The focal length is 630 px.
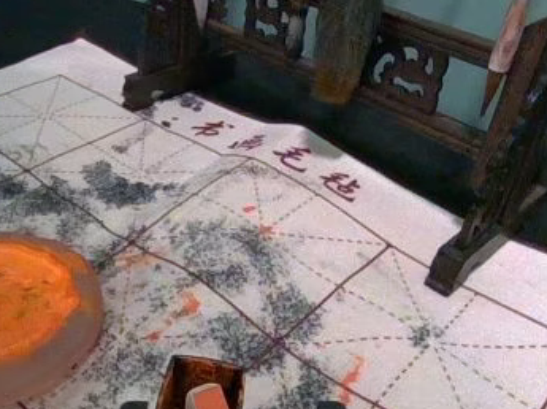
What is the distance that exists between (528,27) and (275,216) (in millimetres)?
149

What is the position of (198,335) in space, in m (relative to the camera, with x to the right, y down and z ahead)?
(-0.033, 0.058, 0.275)

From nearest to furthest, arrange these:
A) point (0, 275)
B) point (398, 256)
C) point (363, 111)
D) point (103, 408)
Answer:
1. point (103, 408)
2. point (0, 275)
3. point (398, 256)
4. point (363, 111)

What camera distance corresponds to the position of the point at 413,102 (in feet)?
1.14

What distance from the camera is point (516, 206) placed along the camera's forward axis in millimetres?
336

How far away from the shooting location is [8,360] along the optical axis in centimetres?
24.0

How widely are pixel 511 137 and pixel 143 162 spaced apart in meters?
0.21

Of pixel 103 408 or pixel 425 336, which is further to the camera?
pixel 425 336

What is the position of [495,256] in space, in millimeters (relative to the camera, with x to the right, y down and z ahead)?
(116, 28, 342)

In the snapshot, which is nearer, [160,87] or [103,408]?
[103,408]

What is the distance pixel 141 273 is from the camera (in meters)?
0.30

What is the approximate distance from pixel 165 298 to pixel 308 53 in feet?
0.66

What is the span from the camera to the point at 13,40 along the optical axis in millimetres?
526

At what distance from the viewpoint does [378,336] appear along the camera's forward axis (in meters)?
0.29

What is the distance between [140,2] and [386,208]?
14.99 inches

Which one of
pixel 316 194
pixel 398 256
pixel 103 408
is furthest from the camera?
pixel 316 194

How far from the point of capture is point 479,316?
305 mm

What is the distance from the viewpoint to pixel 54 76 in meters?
0.48

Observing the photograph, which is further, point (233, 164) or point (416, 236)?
point (233, 164)

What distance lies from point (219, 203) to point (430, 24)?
142 mm

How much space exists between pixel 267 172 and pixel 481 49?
13.2 centimetres

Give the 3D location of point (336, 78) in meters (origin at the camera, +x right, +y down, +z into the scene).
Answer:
(0.033, -0.067, 0.344)

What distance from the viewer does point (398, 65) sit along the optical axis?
346mm
